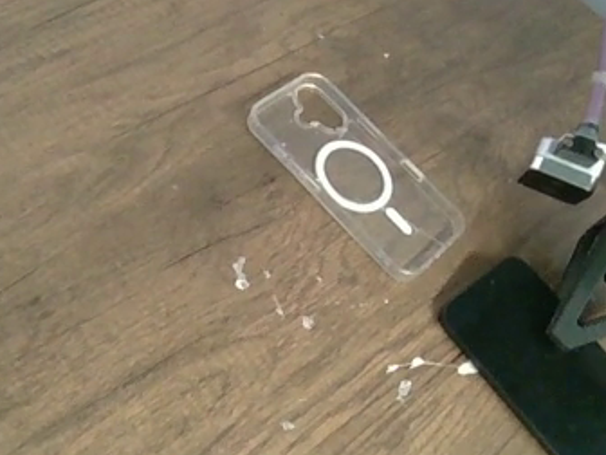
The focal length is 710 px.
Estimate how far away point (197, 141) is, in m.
0.45
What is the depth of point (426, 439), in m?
0.39
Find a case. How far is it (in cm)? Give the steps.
Location: (307, 123)
Endpoints: (277, 91), (438, 257)
Span in pixels = √((438 − 277)² + (257 − 91)²) = 231 px
Actual span ≈ 15.4 cm
Distance from the camera = focal length × actual span ÷ span in pixels = 710 × 15.4 ÷ 231 = 47.3 cm
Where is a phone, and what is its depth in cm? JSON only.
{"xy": [572, 396], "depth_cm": 42.9}
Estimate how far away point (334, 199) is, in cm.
45.5
